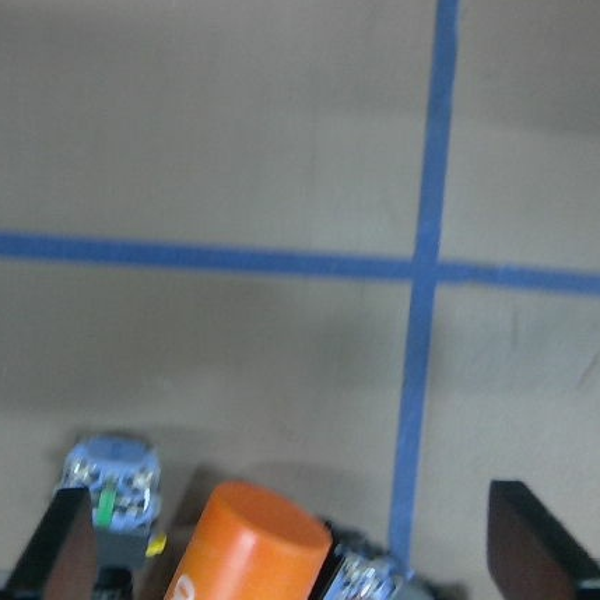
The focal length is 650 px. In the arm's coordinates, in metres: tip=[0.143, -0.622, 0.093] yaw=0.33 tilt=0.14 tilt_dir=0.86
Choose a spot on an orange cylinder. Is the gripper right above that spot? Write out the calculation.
Orange cylinder: pixel (256, 547)
Where the gripper would land: (239, 403)
Error right in the image ≈ -0.001 m
Error up in the image ≈ -0.037 m
Image right, in the arm's axes = (cos(yaw), sin(yaw)) = (cos(0.33), sin(0.33)) = (0.946, 0.324)
Image up, in the arm's axes = (-sin(yaw), cos(yaw)) = (-0.324, 0.946)
Move = error right · image right + error up · image up = -0.001 · (0.946, 0.324) + (-0.037) · (-0.324, 0.946) = (0.011, -0.035) m
New position = tip + move = (0.143, -0.622) + (0.011, -0.035) = (0.154, -0.657) m
Distance to move = √(0.011² + (-0.035)²) = 0.037 m
Lined up (within 0.02 m)? 0.037 ≥ 0.02, so no
